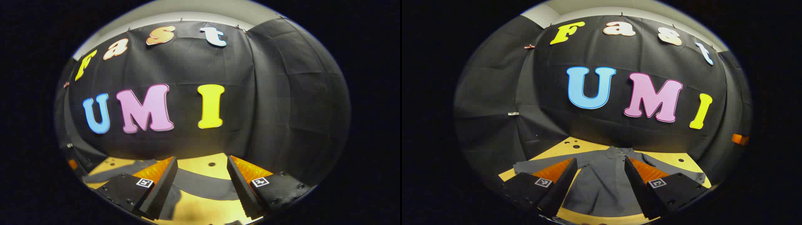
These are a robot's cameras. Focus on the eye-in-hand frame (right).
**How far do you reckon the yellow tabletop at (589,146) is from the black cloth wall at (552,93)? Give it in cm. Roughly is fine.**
56

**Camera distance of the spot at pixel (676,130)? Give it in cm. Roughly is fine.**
60

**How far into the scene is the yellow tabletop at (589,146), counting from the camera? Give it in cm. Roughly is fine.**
70

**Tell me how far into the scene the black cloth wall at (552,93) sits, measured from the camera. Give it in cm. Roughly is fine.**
72

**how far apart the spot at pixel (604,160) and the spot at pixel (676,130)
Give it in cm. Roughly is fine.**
58

